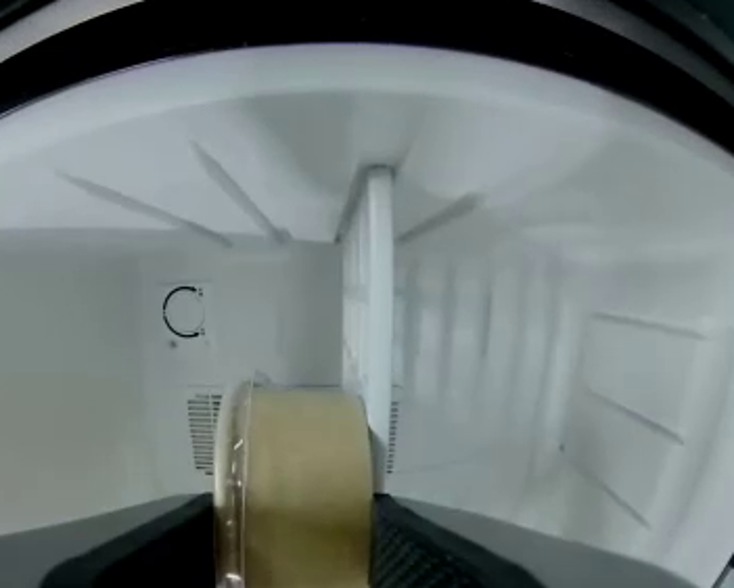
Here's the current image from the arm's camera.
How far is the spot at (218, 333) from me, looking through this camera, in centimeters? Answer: Around 24.2 cm.
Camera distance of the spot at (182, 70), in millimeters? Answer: Approximately 49 mm.
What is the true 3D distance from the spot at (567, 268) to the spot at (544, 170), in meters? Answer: I get 0.218 m.
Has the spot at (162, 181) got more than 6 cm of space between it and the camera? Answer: Yep
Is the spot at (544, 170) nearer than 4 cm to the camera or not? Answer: Nope
